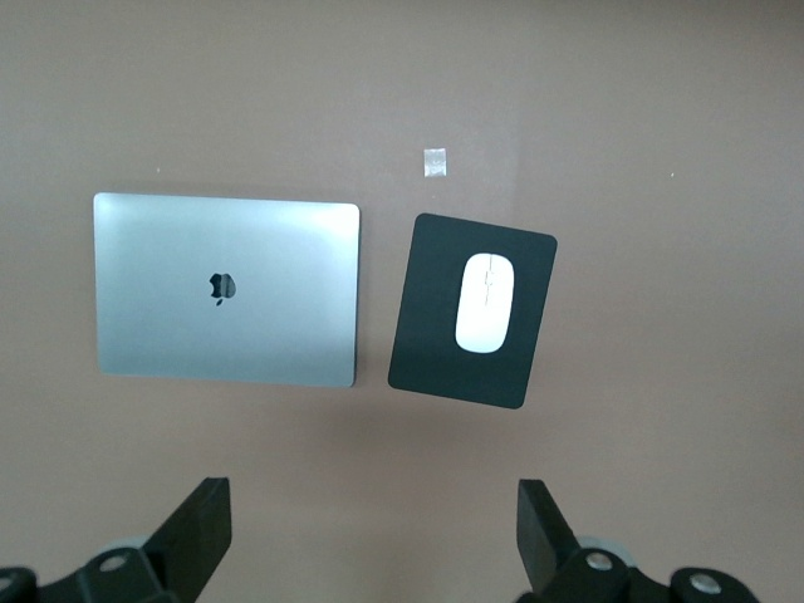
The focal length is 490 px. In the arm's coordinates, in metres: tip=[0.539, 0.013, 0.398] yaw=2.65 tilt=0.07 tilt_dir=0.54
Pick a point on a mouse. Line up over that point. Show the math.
Mouse: pixel (485, 303)
Spot straight below the gripper: (410, 308)
Error right in the image ≈ 0.087 m
Error up in the image ≈ 0.005 m
Image right, in the arm's axes = (cos(yaw), sin(yaw)) = (cos(2.65), sin(2.65)) = (-0.882, 0.472)
Image up, in the arm's axes = (-sin(yaw), cos(yaw)) = (-0.472, -0.882)
Move = error right × image right + error up × image up = 0.087 × (-0.882, 0.472) + 0.005 × (-0.472, -0.882) = (-0.079, 0.037) m
New position = tip + move = (0.539, 0.013) + (-0.079, 0.037) = (0.460, 0.050) m
Length of the move = √((-0.079)² + 0.037²) = 0.087 m
Lined up before the move (within 0.02 m)? 0.087 ≥ 0.02, so no
